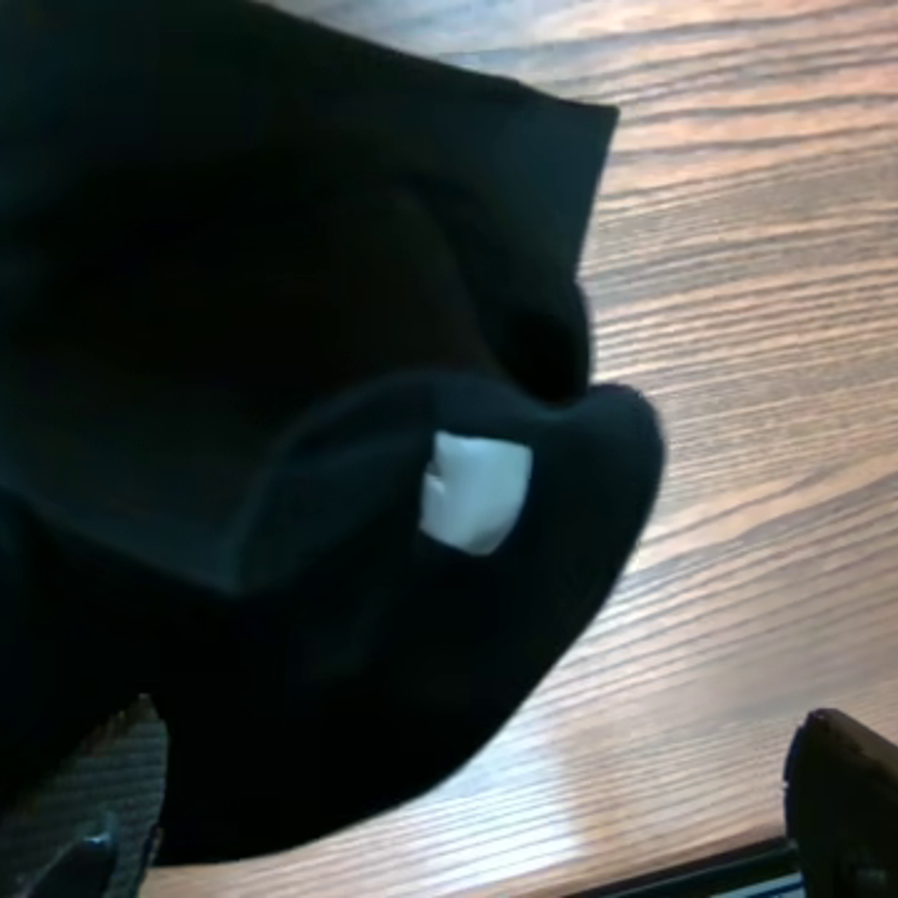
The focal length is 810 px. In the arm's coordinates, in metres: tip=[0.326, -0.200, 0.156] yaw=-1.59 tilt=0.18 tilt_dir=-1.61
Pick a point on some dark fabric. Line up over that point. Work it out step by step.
Dark fabric: pixel (160, 258)
Spot straight below the gripper: (382, 320)
Error right in the image ~ -0.056 m
Error up in the image ~ 0.024 m
Image right, in the arm's axes = (cos(yaw), sin(yaw)) = (cos(-1.59), sin(-1.59)) = (-0.019, -1.000)
Image up, in the arm's axes = (-sin(yaw), cos(yaw)) = (1.000, -0.019)
Move = error right * image right + error up * image up = -0.056 * (-0.019, -1.000) + 0.024 * (1.000, -0.019) = (0.025, 0.056) m
Target = tip + move = (0.326, -0.200) + (0.025, 0.056) = (0.351, -0.144) m
Length of the move = sqrt(0.025**2 + 0.056**2) = 0.061 m
Lined up before the move (within 0.02 m)? 0.061 >= 0.02, so no
